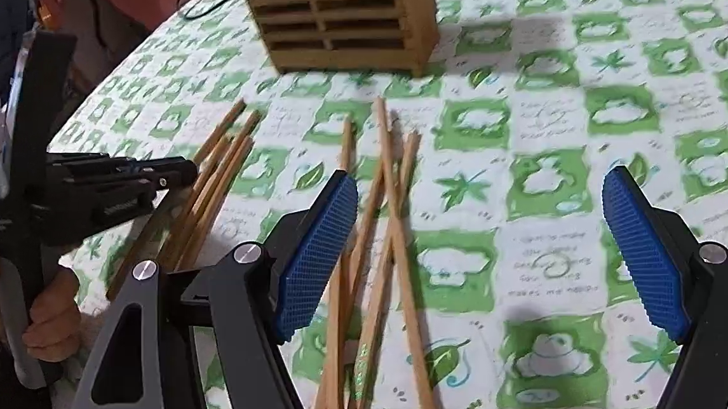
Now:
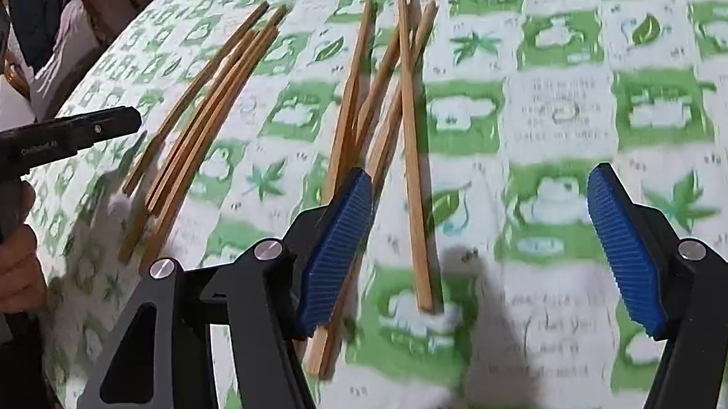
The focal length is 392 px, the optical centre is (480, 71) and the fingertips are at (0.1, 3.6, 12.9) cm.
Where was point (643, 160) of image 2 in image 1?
[630, 312]
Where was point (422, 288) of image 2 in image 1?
out of view
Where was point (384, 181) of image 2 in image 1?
[383, 334]
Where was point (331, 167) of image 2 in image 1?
[330, 318]
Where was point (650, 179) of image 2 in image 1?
[637, 330]
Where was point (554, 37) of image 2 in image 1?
[544, 182]
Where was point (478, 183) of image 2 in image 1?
[476, 340]
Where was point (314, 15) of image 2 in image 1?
[290, 128]
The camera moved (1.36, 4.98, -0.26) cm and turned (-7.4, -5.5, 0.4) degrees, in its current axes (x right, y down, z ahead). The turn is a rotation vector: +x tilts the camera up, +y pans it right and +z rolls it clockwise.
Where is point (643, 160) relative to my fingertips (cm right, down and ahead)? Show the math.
Same point in image 1: (630, 312)
Lens distortion: too large to triangulate
Depth by eye: about 14.2 cm
Right of the camera: about 6.4 cm
Down from the camera: about 3.5 cm
Offset = (right, down, depth) - fingertips = (6.4, 3.5, 14.2) - (0.1, 3.6, 12.9) = (6.3, -0.1, 1.3) cm
Between the fingers? no
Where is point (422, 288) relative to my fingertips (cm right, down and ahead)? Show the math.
Same point in image 1: out of view, so can't triangulate
Depth by eye: about 12.1 cm
Right of the camera: about -2.0 cm
Down from the camera: about 7.6 cm
Offset = (right, down, depth) - fingertips = (-2.0, 7.6, 12.1) - (0.1, 3.6, 12.9) = (-2.1, 4.0, -0.8) cm
Between the fingers? no
